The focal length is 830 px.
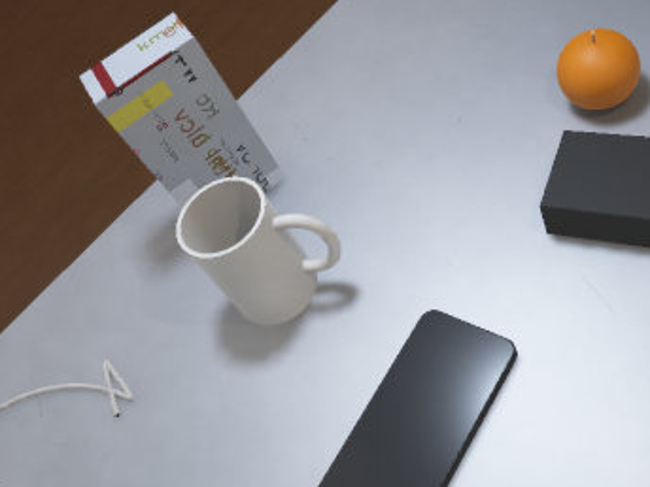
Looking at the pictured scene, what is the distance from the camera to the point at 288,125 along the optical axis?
74.9 centimetres

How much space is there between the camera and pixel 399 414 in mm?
546

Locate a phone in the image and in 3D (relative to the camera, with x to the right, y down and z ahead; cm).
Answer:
[416,431], at (5.9, 12.1, 53.5)

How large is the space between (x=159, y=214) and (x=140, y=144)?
13.3 centimetres

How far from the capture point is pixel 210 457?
1.935ft

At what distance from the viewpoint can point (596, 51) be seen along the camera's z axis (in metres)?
0.592

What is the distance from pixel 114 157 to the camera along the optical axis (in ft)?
7.265

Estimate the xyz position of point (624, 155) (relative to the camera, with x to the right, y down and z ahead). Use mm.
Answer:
(206, -60, 559)

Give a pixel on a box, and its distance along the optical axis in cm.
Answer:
(620, 189), 54.6 cm

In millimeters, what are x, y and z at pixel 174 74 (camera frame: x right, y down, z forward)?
(-108, -122, 597)

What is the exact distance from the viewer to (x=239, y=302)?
2.006 feet

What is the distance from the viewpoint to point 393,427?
1.779ft

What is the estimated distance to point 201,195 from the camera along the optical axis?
597 millimetres
